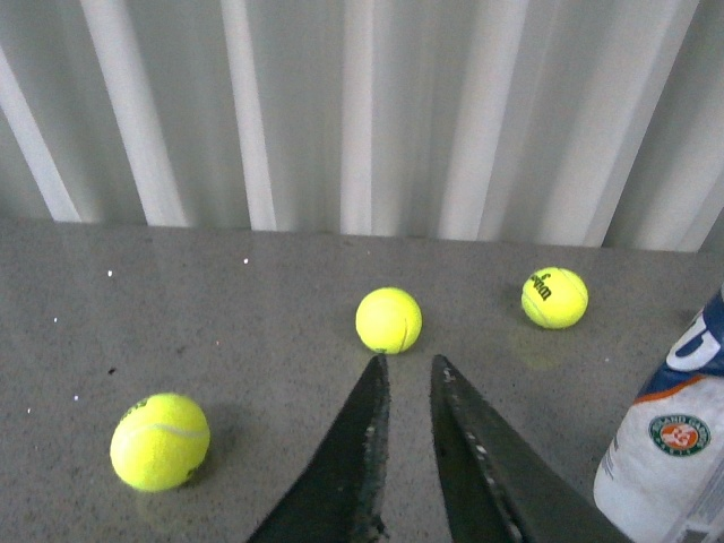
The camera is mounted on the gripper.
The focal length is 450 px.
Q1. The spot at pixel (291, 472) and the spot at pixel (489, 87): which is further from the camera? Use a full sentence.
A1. Of the spot at pixel (291, 472) and the spot at pixel (489, 87), the one sitting further away is the spot at pixel (489, 87).

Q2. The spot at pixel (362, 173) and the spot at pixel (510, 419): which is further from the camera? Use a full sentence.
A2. Of the spot at pixel (362, 173) and the spot at pixel (510, 419), the one sitting further away is the spot at pixel (362, 173).

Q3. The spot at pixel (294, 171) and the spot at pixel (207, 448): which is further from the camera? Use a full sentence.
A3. Of the spot at pixel (294, 171) and the spot at pixel (207, 448), the one sitting further away is the spot at pixel (294, 171).

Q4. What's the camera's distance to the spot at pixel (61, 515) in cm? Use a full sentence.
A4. The distance from the camera to the spot at pixel (61, 515) is 32.4 centimetres.

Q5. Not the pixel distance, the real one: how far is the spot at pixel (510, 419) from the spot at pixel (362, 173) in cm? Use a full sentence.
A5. The estimated distance from the spot at pixel (362, 173) to the spot at pixel (510, 419) is 36.0 centimetres.

